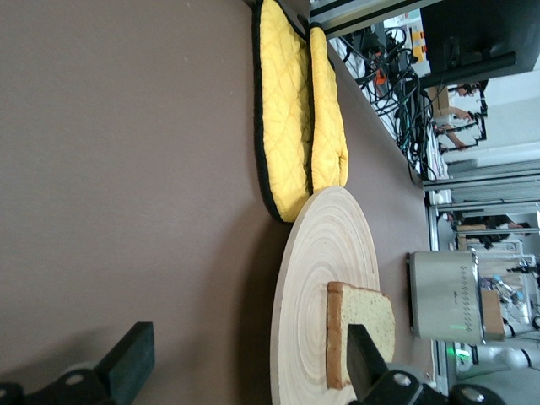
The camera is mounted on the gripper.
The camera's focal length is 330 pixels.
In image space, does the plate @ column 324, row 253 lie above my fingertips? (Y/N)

Y.

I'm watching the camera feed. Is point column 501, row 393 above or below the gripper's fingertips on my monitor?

Below.

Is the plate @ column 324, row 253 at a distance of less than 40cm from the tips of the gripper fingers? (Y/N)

Y.

